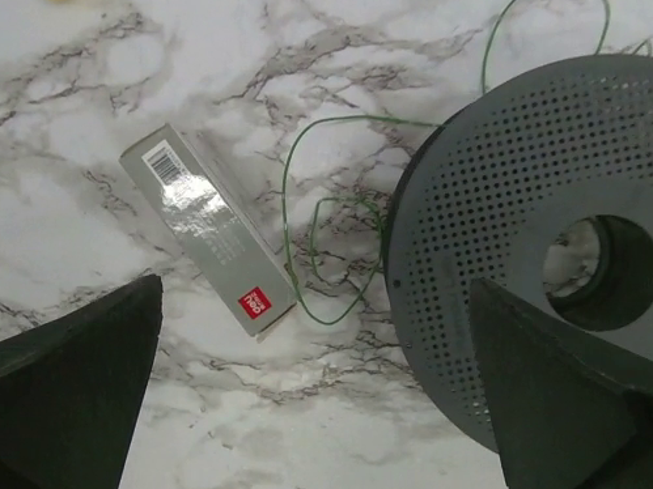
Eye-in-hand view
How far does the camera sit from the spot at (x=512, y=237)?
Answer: approx. 23.4 cm
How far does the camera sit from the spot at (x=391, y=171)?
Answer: approx. 30.0 cm
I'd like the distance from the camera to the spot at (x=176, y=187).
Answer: approx. 25.4 cm
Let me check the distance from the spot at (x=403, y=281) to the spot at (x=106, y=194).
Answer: approx. 19.1 cm
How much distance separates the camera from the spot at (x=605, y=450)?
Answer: approx. 7.4 cm
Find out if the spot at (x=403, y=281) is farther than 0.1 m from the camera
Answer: yes
